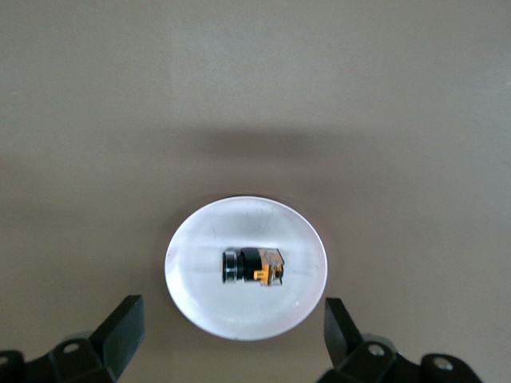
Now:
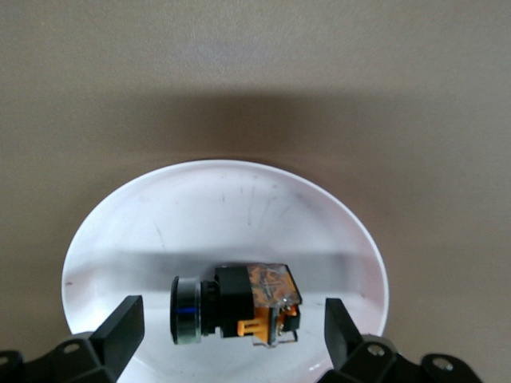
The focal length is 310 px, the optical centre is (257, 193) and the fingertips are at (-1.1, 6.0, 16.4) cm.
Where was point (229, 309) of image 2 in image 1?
[250, 266]
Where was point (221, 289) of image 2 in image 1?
[246, 257]
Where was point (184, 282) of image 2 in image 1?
[228, 254]
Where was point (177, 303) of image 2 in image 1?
[226, 263]
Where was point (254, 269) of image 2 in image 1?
[261, 249]
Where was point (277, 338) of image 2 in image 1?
[272, 282]
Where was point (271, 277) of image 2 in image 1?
[270, 253]
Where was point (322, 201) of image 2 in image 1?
[296, 218]
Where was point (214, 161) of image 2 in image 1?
[244, 197]
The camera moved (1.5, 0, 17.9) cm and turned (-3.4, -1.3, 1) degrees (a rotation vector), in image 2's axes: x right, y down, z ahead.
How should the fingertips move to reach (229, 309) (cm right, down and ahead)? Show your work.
In image 1: (250, 266)
Lens distortion: small
Corrected for the turn = (250, 266) rotated by (3.4, 1.3, -1) degrees = (258, 247)
Shift in y = 247 - 309 = -62 px
Pixels from centre = 247 - 193 = 54 px
Depth = (focal length × move down - pixels from centre × move ahead) / shift = (310 × 0 - 54 × 17.9) / (-62) = (0 - 966.6) / (-62) = -966.6 / (-62) = 15.6 cm
Right of the camera = (x - centre x) × depth / focal length = (229 - 257) × 15.6 / 310 = -1.4 cm
Down from the camera = (y - centre y) × depth / focal length = (309 - 193) × 15.6 / 310 = 5.8 cm
Offset = (right, down, depth) - fingertips = (-1.4, 5.8, 15.6) - (-1.1, 6.0, 16.4) = (-0.3, -0.2, -0.8) cm
Is that point where the fingertips would close? yes
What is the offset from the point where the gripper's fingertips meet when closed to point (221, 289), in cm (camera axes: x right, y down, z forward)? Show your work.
In image 1: (246, 257)
Lens distortion: small
Corrected for the turn = (246, 257) rotated by (3.4, 1.3, -1) degrees = (254, 238)
Shift in y = 238 - 289 = -51 px
Pixels from centre = 238 - 193 = 45 px
Depth = (focal length × move down - pixels from centre × move ahead) / shift = (310 × 0 - 45 × 17.9) / (-51) = (0 - 805.5) / (-51) = -805.5 / (-51) = 15.8 cm
Right of the camera = (x - centre x) × depth / focal length = (221 - 257) × 15.8 / 310 = -1.8 cm
Down from the camera = (y - centre y) × depth / focal length = (289 - 193) × 15.8 / 310 = 4.9 cm
Offset = (right, down, depth) - fingertips = (-1.8, 4.9, 15.8) - (-1.1, 6.0, 16.4) = (-0.7, -1.1, -0.6) cm
Is that point where the fingertips would close? maybe
